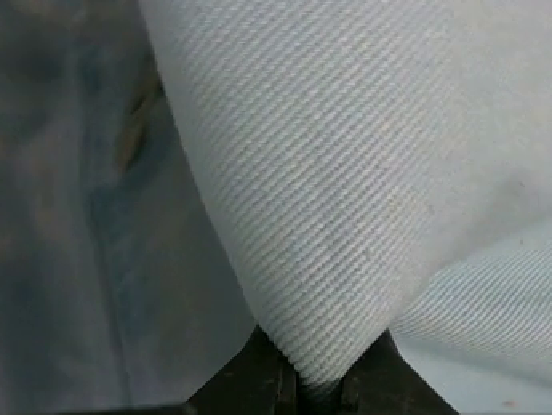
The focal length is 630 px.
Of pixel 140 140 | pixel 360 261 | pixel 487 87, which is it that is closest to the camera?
pixel 360 261

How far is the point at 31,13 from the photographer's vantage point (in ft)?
1.01

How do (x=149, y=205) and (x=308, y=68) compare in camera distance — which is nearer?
(x=308, y=68)

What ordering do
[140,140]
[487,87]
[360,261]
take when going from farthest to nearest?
[140,140] → [487,87] → [360,261]

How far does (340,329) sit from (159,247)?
0.788ft

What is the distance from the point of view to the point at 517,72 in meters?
0.15

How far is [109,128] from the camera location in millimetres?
323

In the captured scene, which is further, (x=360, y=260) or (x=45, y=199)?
(x=45, y=199)

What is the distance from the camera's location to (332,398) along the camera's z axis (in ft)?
0.32

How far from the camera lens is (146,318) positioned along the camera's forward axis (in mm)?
329

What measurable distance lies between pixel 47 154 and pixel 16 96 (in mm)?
29

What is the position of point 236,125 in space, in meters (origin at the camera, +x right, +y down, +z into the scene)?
(-0.006, -0.013, 0.103)

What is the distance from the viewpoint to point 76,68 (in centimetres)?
31.7

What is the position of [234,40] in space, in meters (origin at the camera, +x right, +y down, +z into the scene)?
(-0.006, -0.027, 0.104)

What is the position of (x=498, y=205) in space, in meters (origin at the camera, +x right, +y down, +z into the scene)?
(0.056, -0.001, 0.151)

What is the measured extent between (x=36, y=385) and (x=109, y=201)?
0.318 ft

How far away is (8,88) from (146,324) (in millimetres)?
129

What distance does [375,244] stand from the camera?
10.2 centimetres

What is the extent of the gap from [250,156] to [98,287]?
0.799 ft

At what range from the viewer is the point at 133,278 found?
32.8 cm

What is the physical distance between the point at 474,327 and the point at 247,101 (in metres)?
0.09

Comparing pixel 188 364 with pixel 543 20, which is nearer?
pixel 543 20

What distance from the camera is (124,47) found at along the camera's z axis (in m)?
0.32
